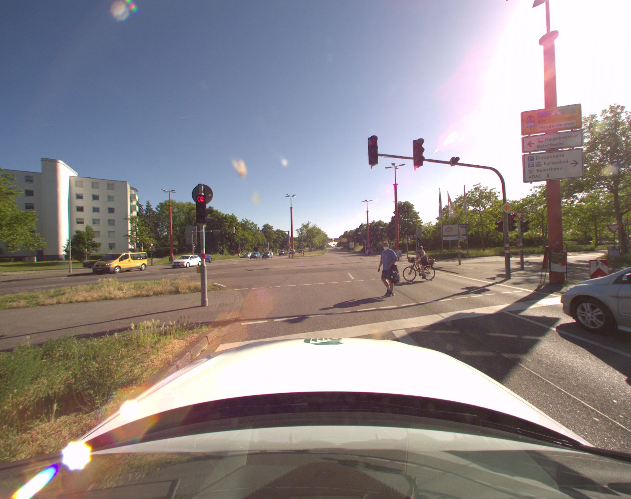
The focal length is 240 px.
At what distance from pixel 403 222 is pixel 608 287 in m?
61.7

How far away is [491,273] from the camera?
1353 cm

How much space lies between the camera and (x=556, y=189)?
26915 millimetres

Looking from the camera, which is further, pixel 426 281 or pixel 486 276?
pixel 486 276

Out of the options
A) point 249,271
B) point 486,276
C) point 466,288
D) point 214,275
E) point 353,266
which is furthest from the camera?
point 353,266

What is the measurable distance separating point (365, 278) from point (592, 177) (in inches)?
1110

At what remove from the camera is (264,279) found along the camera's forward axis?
1280cm

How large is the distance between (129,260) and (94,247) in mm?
31546

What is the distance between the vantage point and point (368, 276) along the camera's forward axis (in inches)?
521

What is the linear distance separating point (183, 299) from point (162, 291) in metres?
2.19

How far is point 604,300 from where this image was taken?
158 inches

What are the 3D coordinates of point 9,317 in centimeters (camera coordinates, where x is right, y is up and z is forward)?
(-833, -184, 633)

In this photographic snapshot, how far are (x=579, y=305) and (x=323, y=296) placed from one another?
587 cm

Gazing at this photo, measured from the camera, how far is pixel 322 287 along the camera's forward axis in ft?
32.4

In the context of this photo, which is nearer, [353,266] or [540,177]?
[540,177]

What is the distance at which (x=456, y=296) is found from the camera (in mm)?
7513

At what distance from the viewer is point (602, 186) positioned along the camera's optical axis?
2492cm

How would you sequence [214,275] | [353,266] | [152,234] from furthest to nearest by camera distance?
[152,234], [353,266], [214,275]

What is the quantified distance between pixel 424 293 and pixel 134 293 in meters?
10.6

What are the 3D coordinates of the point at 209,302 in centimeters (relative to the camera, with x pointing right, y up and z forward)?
(-341, -165, 731)

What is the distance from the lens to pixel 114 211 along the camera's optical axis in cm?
5574

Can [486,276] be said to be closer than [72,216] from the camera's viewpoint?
Yes

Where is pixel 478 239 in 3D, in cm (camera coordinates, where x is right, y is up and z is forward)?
(4916, 266, 7326)
